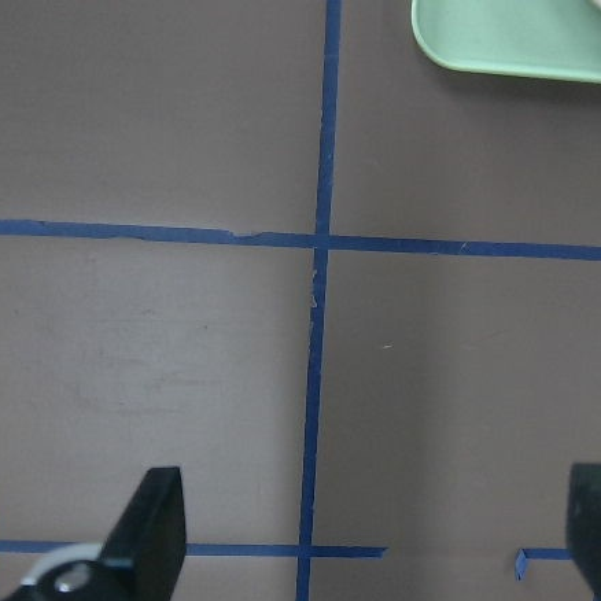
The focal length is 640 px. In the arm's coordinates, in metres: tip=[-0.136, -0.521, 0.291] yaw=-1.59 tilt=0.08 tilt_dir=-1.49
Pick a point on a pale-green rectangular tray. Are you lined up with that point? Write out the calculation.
Pale-green rectangular tray: pixel (566, 40)
Going straight down, the gripper lands at: (322, 299)
Gap right in the picture: about 0.163 m
Gap up in the picture: about 0.169 m
Picture right, in the arm's axes = (cos(yaw), sin(yaw)) = (cos(-1.59), sin(-1.59)) = (-0.019, -1.000)
Picture up, in the arm's axes = (-sin(yaw), cos(yaw)) = (1.000, -0.019)
Move = gap right * picture right + gap up * picture up = 0.163 * (-0.019, -1.000) + 0.169 * (1.000, -0.019) = (0.166, -0.166) m
Goal = tip + move = (-0.136, -0.521) + (0.166, -0.166) = (0.030, -0.687) m
Length of the move = sqrt(0.166^2 + (-0.166)^2) = 0.235 m
Lined up (within 0.02 m)? 0.235 >= 0.02, so no
